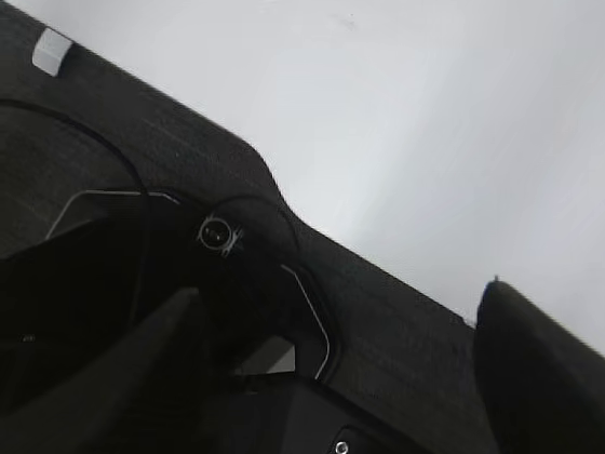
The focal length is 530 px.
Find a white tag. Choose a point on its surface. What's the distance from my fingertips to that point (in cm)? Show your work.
Where the fingertips would meet: at (343, 330), depth: about 12.1 cm
White tag: at (49, 50), depth: about 105.6 cm
Forward = object depth - fingertip depth = 105.6 - 12.1 = 93.5 cm
Right of the fingertips: about -59.0 cm
Down from the fingertips: about -35.8 cm
Total distance = sqrt(forward^2 + right^2 + down^2) = sqrt(93.5^2 + (-59.0)^2 + (-35.8)^2) = 116.2 cm
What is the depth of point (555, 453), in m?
0.082
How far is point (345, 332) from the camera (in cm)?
106.6
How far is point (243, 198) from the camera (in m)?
1.054
